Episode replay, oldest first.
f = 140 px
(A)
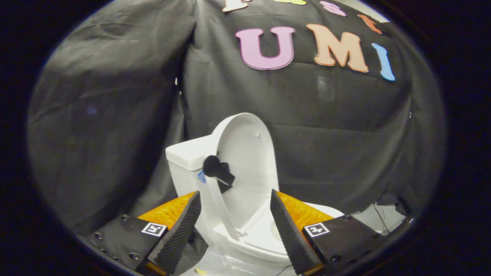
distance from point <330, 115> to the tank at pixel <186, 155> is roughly 0.655 m
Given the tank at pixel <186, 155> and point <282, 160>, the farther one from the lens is point <282, 160>.
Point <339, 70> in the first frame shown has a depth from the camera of 0.508 m.
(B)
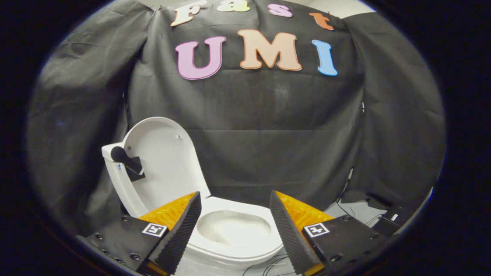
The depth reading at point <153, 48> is 0.602 m.
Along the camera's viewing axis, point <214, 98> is 0.695 m out.
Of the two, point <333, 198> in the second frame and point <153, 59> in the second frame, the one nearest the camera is point <153, 59> in the second frame.
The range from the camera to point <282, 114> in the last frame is 0.716 m.
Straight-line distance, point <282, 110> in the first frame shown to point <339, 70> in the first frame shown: 0.394 m.
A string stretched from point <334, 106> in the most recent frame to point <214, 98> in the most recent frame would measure 0.688 m.
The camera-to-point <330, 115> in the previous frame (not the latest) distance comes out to 0.610 m.
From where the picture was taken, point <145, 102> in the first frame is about 0.465 m away.
